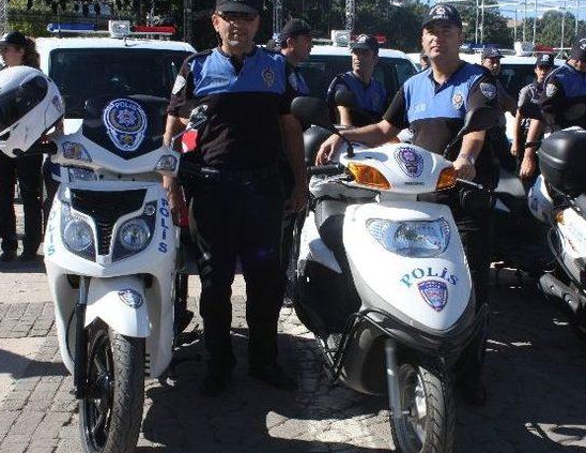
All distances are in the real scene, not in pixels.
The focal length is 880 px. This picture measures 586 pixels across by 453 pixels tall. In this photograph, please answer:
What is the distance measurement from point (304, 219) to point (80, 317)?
1690 mm

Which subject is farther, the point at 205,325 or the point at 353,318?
the point at 205,325

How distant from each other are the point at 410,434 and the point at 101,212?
151 centimetres

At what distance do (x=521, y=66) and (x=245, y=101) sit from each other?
7844 millimetres

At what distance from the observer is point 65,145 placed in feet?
12.0

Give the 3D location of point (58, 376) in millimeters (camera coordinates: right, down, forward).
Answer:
(-1231, 785, 4595)

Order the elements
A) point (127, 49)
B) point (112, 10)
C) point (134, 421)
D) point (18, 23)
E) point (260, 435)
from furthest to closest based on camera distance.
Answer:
point (18, 23)
point (112, 10)
point (127, 49)
point (260, 435)
point (134, 421)

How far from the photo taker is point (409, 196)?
3.68 metres

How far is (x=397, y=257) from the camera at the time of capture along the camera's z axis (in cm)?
355

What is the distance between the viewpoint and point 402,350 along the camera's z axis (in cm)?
354

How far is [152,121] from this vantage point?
376 cm

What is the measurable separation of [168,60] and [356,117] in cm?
259

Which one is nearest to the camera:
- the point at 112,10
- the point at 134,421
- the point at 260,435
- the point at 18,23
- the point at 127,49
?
the point at 134,421

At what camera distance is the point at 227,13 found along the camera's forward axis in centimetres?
416

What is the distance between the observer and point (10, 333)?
5.32m

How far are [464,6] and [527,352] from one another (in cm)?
2566

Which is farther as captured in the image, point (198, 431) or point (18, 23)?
point (18, 23)

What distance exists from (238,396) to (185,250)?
106 centimetres

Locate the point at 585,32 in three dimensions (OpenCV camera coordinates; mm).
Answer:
(2609, -1727, 7939)

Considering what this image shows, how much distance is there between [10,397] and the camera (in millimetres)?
4322

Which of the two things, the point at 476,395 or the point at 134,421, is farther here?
the point at 476,395

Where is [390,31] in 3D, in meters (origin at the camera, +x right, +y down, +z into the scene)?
(5.37, -10.69, 48.65)

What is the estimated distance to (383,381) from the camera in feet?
12.5
